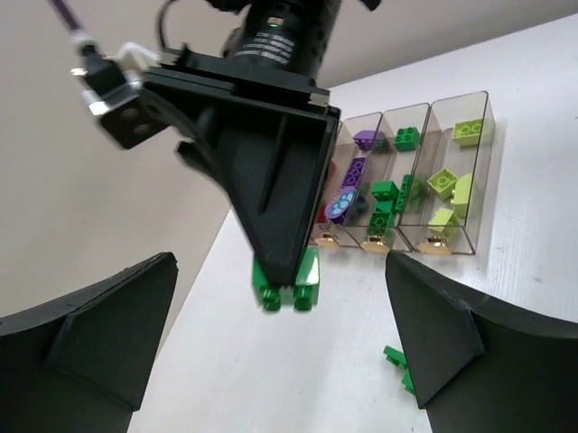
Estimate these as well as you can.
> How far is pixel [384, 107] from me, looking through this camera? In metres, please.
0.682
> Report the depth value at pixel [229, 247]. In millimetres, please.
719
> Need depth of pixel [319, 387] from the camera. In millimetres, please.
449
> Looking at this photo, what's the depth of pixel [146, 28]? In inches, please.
25.1
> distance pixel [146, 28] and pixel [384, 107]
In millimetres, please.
464
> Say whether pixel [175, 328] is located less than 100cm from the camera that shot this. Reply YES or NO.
YES.
